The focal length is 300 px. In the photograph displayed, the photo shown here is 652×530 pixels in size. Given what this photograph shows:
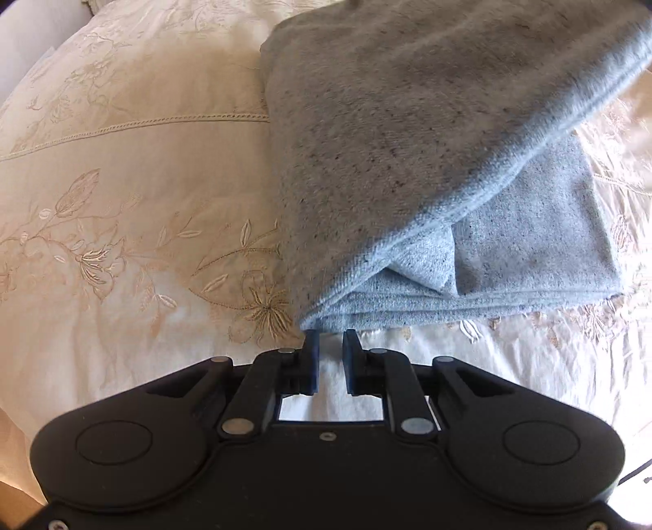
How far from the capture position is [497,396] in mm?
66

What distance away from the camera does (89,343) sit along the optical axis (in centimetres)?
18.0

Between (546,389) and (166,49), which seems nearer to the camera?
(546,389)

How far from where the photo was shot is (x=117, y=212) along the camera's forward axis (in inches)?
8.39

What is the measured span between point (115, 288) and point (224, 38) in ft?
1.060

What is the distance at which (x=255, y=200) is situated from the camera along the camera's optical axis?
0.711ft

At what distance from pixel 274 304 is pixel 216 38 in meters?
0.348

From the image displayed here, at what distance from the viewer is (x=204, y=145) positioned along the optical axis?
0.755 feet

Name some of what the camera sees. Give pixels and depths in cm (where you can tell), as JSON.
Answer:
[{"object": "cream embroidered bedspread", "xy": [122, 203], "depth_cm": 21.6}, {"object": "grey-blue pants", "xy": [407, 162]}]

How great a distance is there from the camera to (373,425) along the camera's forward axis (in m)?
0.063

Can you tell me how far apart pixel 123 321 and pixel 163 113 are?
20.4 cm

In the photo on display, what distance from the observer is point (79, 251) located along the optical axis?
0.657ft

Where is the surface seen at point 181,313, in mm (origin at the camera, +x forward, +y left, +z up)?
(192, 103, -30)

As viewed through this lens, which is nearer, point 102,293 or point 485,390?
point 485,390

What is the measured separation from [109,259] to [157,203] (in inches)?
2.40

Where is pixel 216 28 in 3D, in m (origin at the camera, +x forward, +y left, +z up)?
(0.298, 0.154, 0.328)

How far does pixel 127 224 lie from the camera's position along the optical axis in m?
0.208

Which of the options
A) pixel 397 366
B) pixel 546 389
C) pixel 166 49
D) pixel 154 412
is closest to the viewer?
pixel 154 412
